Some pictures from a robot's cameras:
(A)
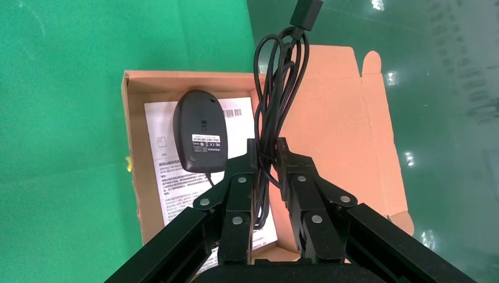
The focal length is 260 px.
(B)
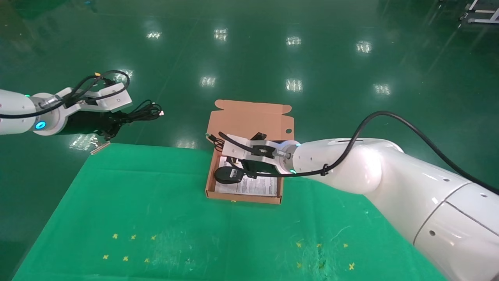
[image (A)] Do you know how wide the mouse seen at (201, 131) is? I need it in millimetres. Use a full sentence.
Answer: The width of the mouse seen at (201, 131) is 59 millimetres.
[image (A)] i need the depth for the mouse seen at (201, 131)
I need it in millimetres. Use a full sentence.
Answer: From the lens, the mouse seen at (201, 131) is about 281 millimetres away.
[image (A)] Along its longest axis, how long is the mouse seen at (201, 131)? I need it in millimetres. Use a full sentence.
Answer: The true length of the mouse seen at (201, 131), not its pixel size, is 95 millimetres.
